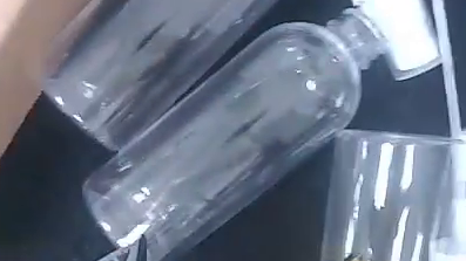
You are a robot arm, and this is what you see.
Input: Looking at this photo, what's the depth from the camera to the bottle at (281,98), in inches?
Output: around 7.0 in
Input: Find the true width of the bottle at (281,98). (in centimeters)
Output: around 4.3 cm
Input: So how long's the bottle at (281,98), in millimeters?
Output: around 118 mm
